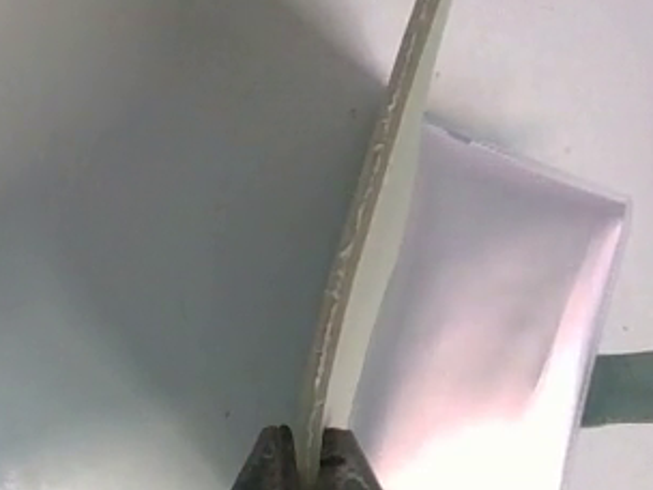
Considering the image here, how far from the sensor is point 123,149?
6.59 inches

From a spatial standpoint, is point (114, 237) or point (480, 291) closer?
point (114, 237)

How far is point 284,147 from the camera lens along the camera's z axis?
0.631 ft

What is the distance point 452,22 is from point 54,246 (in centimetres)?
11.4

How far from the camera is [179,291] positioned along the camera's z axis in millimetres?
177

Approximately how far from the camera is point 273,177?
0.625ft

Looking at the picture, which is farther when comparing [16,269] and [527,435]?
[527,435]

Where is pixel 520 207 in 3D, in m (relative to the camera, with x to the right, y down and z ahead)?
(0.042, -0.008, 0.204)

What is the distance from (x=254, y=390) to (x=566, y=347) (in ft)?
0.225

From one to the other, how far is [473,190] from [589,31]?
89mm

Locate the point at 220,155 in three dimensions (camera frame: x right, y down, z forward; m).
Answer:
(-0.021, -0.017, 0.182)

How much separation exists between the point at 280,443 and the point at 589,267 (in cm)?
10.2

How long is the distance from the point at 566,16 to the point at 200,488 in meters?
0.160

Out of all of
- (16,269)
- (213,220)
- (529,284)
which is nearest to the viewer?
(16,269)

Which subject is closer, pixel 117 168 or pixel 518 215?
pixel 117 168

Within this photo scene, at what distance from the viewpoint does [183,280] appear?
17.7cm

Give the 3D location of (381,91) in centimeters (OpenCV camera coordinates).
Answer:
(1.2, -3.4, 21.0)

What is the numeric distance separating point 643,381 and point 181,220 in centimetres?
12.7

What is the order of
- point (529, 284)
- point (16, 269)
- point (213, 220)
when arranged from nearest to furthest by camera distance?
point (16, 269) < point (213, 220) < point (529, 284)

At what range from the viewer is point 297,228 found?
0.643 ft

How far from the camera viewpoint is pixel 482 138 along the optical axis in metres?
0.235

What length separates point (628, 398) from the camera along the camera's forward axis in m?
0.233

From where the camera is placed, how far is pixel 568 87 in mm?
259
